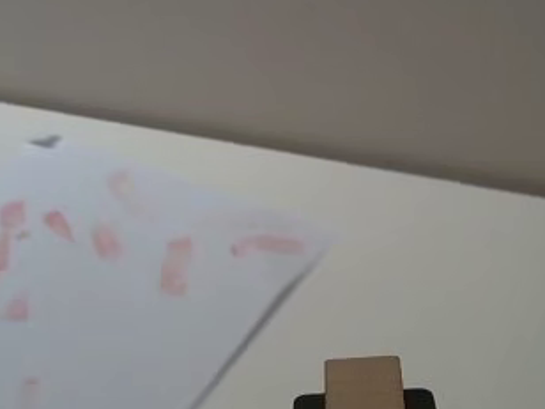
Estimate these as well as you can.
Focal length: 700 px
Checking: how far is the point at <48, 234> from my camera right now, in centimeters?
35.9
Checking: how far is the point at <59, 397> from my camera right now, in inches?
11.2
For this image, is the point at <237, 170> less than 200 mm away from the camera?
No
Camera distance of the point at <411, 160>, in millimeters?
431
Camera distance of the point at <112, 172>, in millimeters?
395
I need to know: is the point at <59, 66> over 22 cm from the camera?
Yes
